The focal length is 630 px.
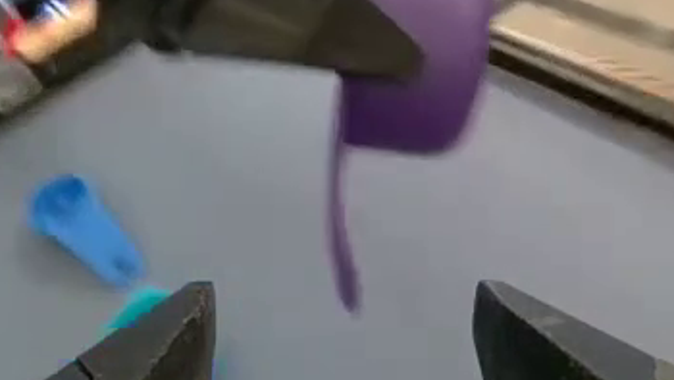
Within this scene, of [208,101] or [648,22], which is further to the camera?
[648,22]

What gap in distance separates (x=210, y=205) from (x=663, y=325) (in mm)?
304

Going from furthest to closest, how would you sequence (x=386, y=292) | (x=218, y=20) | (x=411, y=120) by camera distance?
(x=386, y=292) → (x=411, y=120) → (x=218, y=20)

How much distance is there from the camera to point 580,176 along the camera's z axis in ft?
1.32

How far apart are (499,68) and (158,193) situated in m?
0.28

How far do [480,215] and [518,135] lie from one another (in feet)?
0.24

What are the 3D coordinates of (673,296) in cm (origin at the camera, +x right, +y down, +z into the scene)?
(17.3, 5.5, 33.1)

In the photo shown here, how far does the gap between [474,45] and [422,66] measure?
1.9 centimetres

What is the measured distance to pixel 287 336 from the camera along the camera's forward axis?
373 millimetres

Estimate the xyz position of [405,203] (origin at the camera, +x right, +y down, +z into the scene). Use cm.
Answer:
(4.5, 0.9, 42.3)

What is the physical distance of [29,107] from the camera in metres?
0.64

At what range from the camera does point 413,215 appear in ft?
1.36

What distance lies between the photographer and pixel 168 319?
0.09 m

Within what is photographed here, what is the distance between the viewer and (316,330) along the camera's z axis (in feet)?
1.21

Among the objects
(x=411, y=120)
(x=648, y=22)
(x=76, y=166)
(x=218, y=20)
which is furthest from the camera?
(x=648, y=22)

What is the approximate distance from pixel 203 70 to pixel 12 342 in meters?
0.30

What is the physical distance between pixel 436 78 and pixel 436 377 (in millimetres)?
183

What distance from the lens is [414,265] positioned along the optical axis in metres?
0.39

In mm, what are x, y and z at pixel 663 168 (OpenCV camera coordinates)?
(197, -13, 390)

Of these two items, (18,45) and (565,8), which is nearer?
(18,45)

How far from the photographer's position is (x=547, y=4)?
6.896 ft

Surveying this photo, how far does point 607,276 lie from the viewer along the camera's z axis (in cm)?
34.8

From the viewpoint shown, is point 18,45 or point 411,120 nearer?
point 411,120
